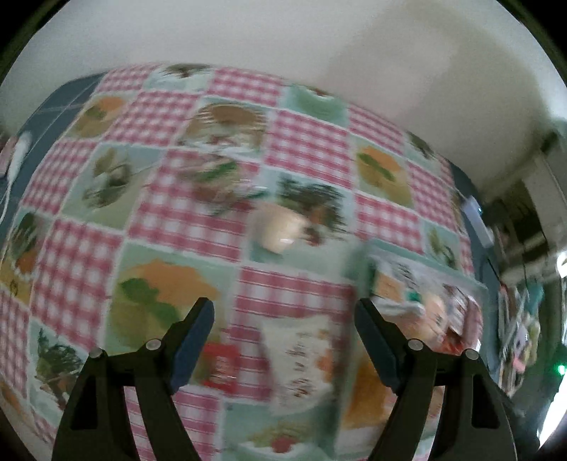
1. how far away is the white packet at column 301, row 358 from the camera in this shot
16.3 centimeters
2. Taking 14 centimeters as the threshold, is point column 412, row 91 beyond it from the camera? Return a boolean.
True
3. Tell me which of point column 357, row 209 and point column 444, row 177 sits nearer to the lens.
Point column 357, row 209
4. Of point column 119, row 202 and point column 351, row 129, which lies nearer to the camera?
Point column 119, row 202
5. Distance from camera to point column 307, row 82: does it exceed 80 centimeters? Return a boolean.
False
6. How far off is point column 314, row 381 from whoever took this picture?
15.6 centimeters
